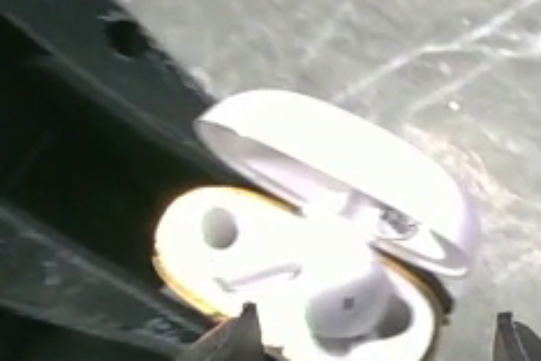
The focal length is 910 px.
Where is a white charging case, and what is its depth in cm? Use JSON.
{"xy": [313, 158], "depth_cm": 15.3}
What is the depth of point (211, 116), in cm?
15.9
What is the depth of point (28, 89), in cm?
18.6
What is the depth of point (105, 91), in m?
0.17
